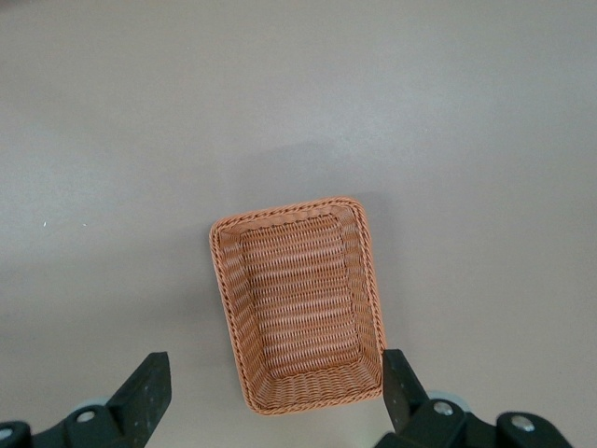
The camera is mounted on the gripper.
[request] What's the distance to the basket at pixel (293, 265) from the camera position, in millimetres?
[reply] approx. 621 mm
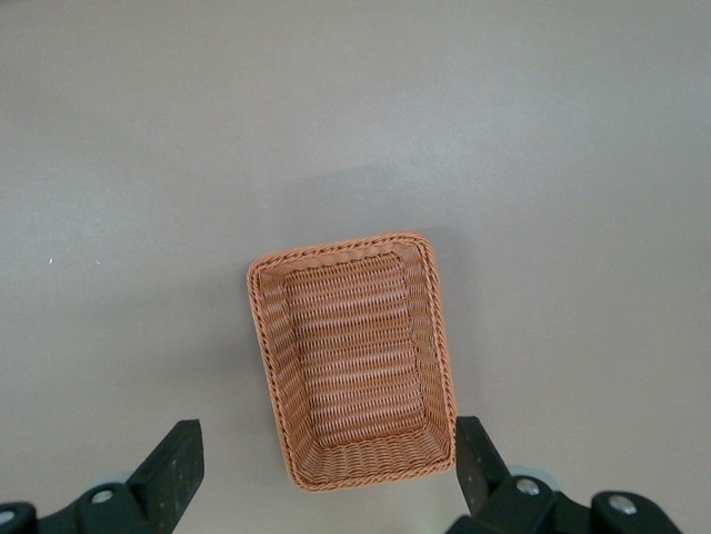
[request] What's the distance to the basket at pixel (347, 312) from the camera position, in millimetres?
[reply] approx. 620 mm
